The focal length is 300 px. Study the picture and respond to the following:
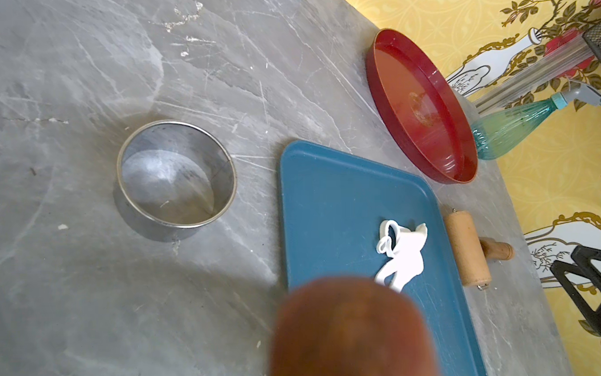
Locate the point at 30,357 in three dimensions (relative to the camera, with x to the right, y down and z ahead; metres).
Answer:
(-0.128, 0.076, 0.160)

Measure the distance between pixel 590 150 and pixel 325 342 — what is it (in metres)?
0.86

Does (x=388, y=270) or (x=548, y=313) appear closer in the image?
(x=388, y=270)

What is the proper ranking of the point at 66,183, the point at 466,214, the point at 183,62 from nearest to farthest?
1. the point at 66,183
2. the point at 183,62
3. the point at 466,214

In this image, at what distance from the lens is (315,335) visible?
0.09 m

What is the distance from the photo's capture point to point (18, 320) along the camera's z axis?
0.16 metres

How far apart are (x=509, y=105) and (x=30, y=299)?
39.33 inches

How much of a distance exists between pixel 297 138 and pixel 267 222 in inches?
4.04

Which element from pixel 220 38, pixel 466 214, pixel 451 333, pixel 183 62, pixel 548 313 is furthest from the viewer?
pixel 548 313

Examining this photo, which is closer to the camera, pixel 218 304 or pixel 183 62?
pixel 218 304

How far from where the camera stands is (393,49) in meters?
0.56

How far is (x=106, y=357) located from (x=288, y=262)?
12.4cm

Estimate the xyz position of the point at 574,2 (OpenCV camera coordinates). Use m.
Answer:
(0.598, -0.379, 0.577)

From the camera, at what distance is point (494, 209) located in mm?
588

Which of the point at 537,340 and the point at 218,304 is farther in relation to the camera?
the point at 537,340

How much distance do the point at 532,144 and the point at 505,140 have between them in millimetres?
211

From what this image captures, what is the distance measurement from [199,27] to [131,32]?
0.221 ft

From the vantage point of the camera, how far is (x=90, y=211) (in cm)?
19.4

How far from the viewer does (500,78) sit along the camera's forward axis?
2.515ft

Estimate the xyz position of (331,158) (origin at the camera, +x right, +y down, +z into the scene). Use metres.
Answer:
(0.037, -0.032, 0.335)

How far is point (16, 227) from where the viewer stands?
174mm

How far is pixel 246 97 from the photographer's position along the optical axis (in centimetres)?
30.1

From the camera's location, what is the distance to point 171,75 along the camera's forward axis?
26.1 centimetres
